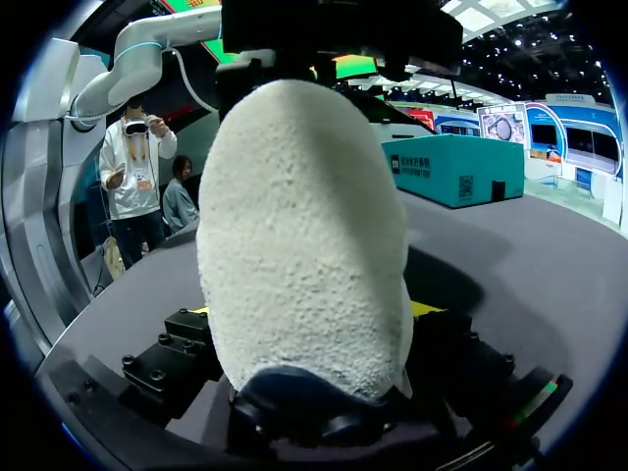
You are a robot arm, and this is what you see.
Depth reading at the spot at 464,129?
About 205.6 in.
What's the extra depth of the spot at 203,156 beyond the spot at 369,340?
About 89.2 in.
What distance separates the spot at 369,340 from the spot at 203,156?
About 113.3 in.
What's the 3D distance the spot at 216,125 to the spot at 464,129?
About 285.1 in.
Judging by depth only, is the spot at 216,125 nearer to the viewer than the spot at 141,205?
Nope.
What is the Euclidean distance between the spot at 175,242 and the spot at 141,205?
About 30.9 in.
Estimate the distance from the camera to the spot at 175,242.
About 14.9 in.
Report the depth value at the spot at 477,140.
About 11.3 in.
